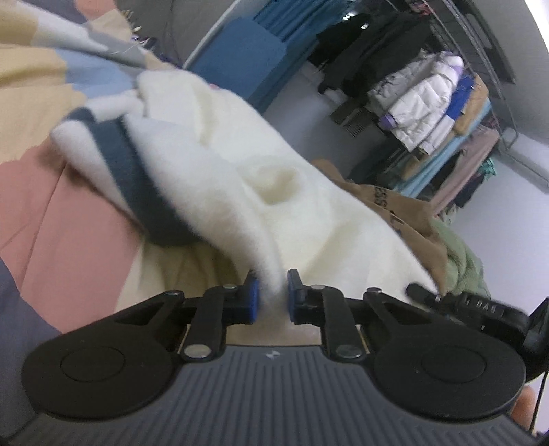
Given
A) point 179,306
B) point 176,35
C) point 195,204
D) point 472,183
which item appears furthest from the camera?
point 472,183

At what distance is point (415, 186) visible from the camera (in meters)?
1.625

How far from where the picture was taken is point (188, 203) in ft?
0.469

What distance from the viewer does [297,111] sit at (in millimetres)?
2053

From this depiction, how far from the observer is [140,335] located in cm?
6.3

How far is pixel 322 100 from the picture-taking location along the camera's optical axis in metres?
1.988

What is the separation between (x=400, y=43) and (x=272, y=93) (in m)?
1.131

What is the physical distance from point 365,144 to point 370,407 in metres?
2.279

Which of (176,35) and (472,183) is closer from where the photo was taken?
(176,35)

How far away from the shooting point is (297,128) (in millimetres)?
2125

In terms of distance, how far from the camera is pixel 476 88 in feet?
3.755

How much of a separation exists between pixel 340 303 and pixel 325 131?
87.70 inches

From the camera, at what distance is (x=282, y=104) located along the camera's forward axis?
2.014m

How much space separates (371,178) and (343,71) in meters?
1.074

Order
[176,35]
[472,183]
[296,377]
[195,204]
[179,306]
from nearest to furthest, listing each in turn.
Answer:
[296,377] → [179,306] → [195,204] → [176,35] → [472,183]

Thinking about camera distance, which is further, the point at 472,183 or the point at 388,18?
the point at 472,183

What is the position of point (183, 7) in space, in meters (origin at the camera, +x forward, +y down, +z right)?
(0.897, -1.057, -0.447)

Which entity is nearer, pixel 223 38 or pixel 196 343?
pixel 196 343

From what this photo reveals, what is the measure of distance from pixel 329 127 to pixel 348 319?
7.350 feet

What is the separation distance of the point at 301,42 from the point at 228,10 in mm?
916

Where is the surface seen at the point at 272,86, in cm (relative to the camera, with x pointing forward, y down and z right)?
(186.0, -106.0, -1.1)

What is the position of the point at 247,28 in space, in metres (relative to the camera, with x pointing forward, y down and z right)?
(1.022, -0.951, -0.133)

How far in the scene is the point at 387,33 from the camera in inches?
39.18
